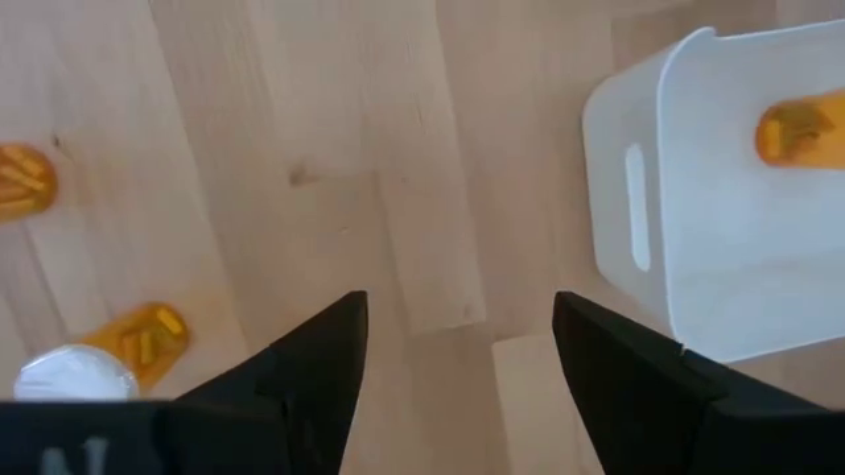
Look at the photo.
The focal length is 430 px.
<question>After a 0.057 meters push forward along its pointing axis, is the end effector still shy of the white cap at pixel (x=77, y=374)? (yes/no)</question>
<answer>no</answer>
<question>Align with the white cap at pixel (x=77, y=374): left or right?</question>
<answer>Easy: left.</answer>
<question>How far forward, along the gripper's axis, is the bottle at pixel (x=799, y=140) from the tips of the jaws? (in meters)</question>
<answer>0.135 meters from the fingertips.</answer>
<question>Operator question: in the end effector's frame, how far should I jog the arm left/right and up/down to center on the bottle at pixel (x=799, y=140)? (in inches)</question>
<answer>The in-plane displacement from the gripper axis to the bottle at pixel (x=799, y=140) amounts to 7.6 inches right and 0.9 inches up.</answer>
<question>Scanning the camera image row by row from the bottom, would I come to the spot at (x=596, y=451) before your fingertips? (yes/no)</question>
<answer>Yes.</answer>
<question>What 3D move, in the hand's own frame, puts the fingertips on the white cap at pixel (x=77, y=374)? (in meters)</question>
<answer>You'd move 0.149 meters left, 0.057 meters down and 0.045 meters forward.</answer>
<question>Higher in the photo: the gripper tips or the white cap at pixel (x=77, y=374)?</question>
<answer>The gripper tips are higher in the photo.</answer>
